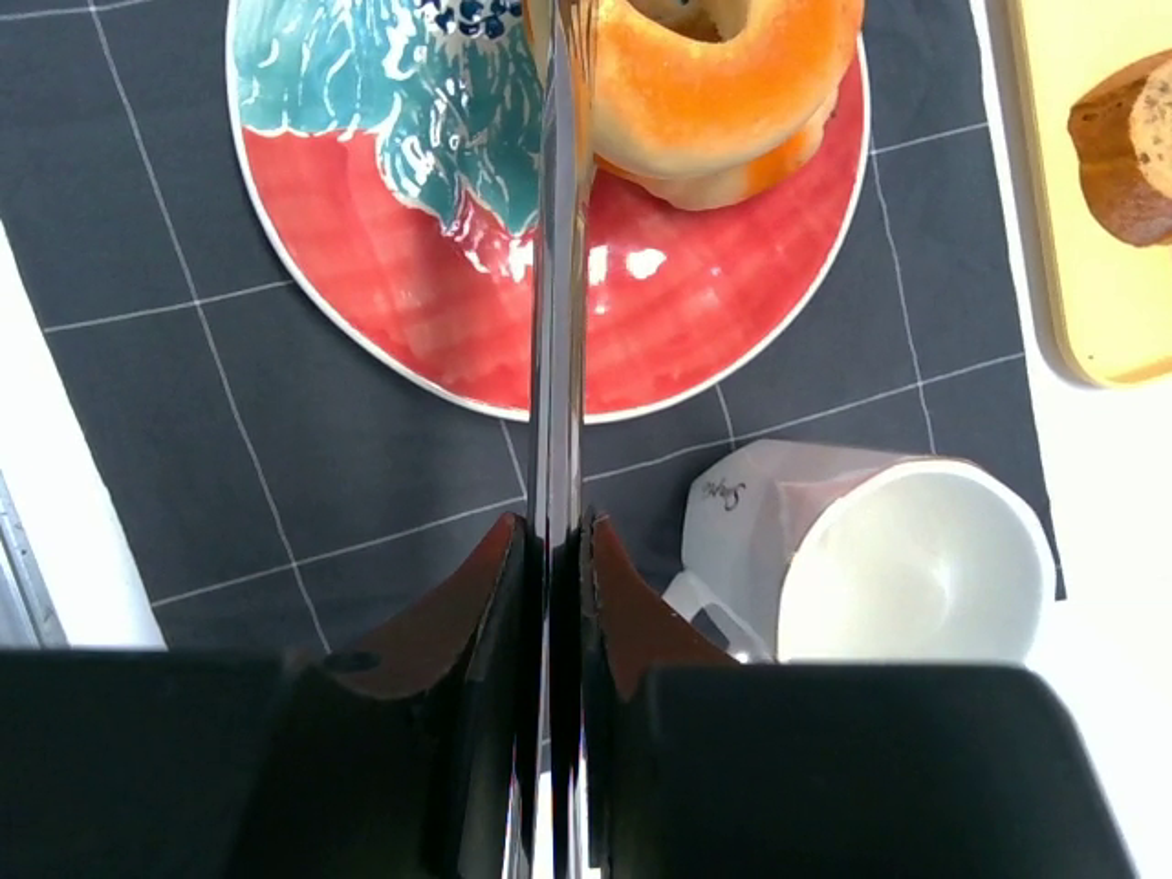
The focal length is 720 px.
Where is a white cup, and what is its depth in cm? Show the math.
Location: (898, 585)
Edge pixels: (683, 542), (1053, 579)
Size in pixels = sqrt((1053 - 683)**2 + (579 - 542)**2) = 372 px
Actual size ~ 11.2 cm
Depth = focal length * actual size / size in pixels = 720 * 11.2 / 372 = 21.7 cm
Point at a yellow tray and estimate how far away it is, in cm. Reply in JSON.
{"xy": [1108, 284], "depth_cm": 31.7}
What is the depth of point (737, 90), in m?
0.188
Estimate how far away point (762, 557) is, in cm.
19.7
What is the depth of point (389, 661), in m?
0.074
